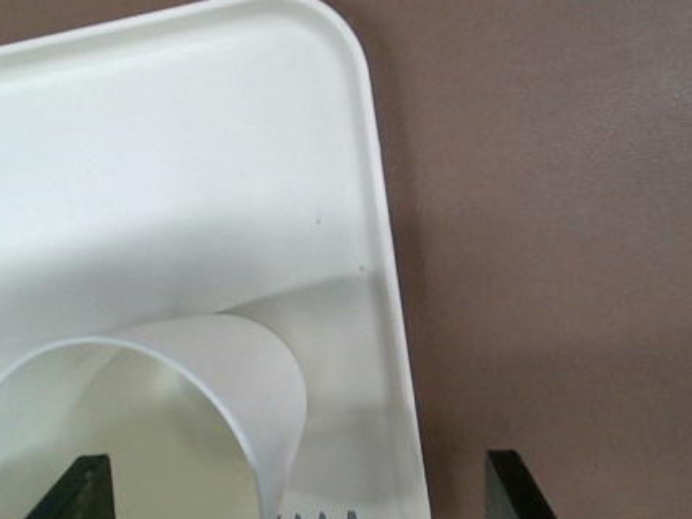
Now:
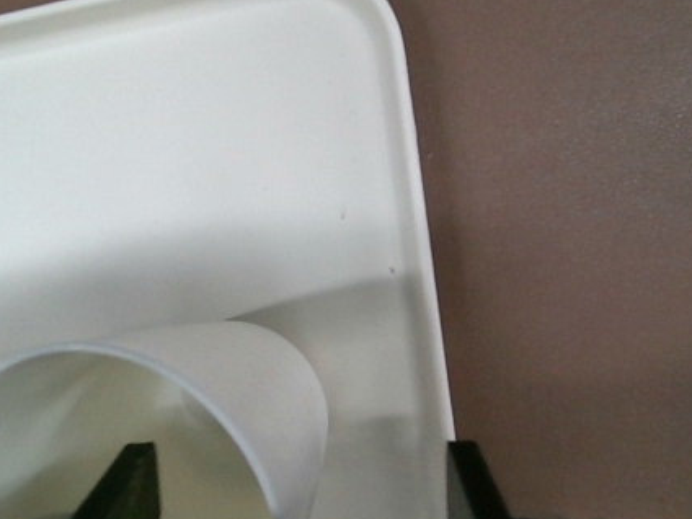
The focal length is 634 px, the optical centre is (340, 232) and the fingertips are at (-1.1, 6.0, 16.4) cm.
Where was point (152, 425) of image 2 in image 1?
[154, 403]
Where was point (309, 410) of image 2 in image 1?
[289, 393]
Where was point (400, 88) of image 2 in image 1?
[366, 111]
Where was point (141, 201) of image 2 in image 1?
[138, 209]
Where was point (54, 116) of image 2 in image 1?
[58, 133]
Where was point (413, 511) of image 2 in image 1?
[382, 478]
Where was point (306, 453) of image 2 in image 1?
[287, 433]
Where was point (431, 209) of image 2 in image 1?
[395, 215]
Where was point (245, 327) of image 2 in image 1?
[233, 319]
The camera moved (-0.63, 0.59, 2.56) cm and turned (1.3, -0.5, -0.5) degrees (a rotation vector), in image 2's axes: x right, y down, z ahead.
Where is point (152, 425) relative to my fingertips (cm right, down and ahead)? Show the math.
Match in image 1: (154, 403)
Lens distortion: small
With the camera's turn undone = (154, 403) rotated by (-1.3, 0.5, 0.5) degrees = (157, 416)
Disparity in y = 416 - 425 = -9 px, too small to triangulate
Depth by eye ≈ 19.3 cm
Right of the camera = (x - centre x) × depth / focal length = (152 - 340) × 19.3 / 634 = -5.7 cm
Down from the camera = (y - centre y) × depth / focal length = (425 - 232) × 19.3 / 634 = 5.9 cm
Offset = (right, down, depth) - fingertips = (-5.7, 5.9, 19.3) - (-1.1, 6.0, 16.4) = (-4.6, -0.1, 2.9) cm
Between the fingers? no
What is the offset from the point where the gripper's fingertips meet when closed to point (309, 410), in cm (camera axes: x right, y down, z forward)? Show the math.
Match in image 1: (289, 393)
Lens distortion: small
With the camera's turn undone = (289, 393) rotated by (-1.3, 0.5, 0.5) degrees = (293, 408)
Disparity in x = 293 - 309 = -16 px
Pixels from centre = 293 - 340 = -47 px
Depth = (focal length × move right - pixels from centre × move ahead) / disparity = (634 × (-0.63) - (-47) × 2.56) / (-16) = (-399.42 - (-120.32)) / (-16) = -279.1 / (-16) = 17.4 cm
Right of the camera = (x - centre x) × depth / focal length = (309 - 340) × 17.4 / 634 = -0.9 cm
Down from the camera = (y - centre y) × depth / focal length = (410 - 232) × 17.4 / 634 = 4.9 cm
Offset = (right, down, depth) - fingertips = (-0.9, 4.9, 17.4) - (-1.1, 6.0, 16.4) = (0.2, -1.1, 1.0) cm
Between the fingers? maybe
